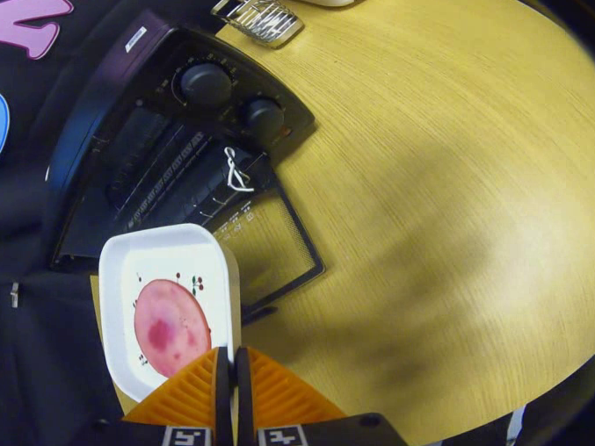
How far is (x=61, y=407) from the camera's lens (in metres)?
0.460

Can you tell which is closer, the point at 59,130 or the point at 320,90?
the point at 320,90

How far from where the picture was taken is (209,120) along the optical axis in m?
0.213

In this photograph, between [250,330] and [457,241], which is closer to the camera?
[457,241]

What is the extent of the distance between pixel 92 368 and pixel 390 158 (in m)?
1.002

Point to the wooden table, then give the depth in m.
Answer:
[457, 215], 0.216 m

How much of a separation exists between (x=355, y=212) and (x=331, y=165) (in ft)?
0.201

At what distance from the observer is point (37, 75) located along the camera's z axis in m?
0.387

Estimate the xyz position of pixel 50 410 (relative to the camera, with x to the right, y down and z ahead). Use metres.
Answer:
(-0.698, 0.664, 0.428)

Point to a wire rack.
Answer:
(258,17)

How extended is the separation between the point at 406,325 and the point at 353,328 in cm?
5.0

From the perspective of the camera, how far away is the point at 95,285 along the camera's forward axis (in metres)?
0.546

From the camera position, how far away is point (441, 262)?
218mm

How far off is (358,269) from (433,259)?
7.0 cm

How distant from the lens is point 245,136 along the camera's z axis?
250mm

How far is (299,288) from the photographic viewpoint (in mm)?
280

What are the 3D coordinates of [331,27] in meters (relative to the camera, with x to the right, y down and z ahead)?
(0.067, -0.308, 0.310)

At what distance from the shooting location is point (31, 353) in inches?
19.64

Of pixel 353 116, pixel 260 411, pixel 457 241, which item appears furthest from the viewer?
pixel 353 116
